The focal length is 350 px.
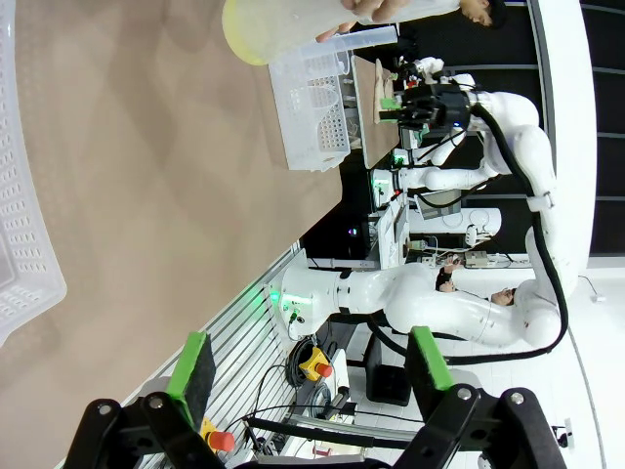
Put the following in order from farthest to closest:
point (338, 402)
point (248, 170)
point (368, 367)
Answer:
point (368, 367)
point (338, 402)
point (248, 170)

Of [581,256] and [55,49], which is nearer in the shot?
[55,49]

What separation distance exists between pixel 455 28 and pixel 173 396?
543.6 cm

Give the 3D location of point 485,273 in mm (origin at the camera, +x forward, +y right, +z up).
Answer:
(4590, 2471, -453)

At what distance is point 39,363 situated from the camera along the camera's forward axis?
0.763 feet

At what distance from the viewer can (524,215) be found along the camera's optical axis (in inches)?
179.51

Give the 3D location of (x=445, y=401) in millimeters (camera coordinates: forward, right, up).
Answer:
(100, 43, -51)

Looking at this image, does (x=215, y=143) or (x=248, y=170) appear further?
(x=248, y=170)

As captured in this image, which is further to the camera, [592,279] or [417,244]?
[592,279]

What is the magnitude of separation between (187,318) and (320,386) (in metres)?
0.734

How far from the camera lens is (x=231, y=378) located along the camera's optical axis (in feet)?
2.376

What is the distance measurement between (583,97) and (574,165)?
0.959 metres

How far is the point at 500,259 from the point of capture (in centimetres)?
473.1

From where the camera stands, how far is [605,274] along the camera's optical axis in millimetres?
3794

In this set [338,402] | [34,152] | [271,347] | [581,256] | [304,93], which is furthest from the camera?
[581,256]

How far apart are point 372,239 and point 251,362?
7.466 feet

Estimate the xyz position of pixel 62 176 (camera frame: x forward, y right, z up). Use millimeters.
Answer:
(267, -229, 60)

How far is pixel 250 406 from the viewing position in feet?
2.550

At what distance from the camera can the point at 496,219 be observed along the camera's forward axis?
375.2cm

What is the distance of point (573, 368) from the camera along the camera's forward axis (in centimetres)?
254.9

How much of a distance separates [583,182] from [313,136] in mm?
4919

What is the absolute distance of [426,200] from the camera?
8.977 feet

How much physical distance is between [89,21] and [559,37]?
516.8 cm
